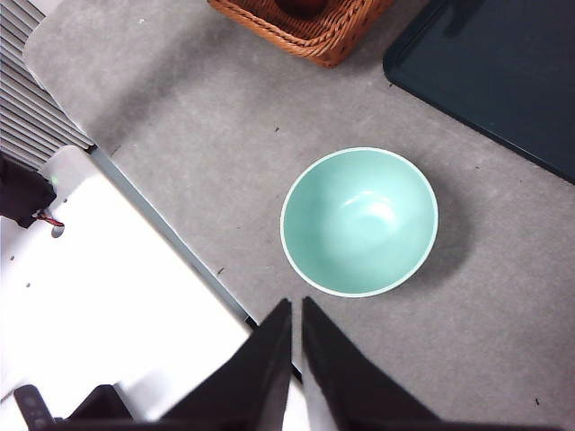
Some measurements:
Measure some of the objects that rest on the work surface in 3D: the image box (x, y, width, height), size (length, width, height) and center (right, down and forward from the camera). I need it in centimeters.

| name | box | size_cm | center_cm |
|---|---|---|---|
| mint green bowl | [280, 147, 158, 150] | [12.0, 11.6, 4.4] | [6.0, 0.9, 33.7] |

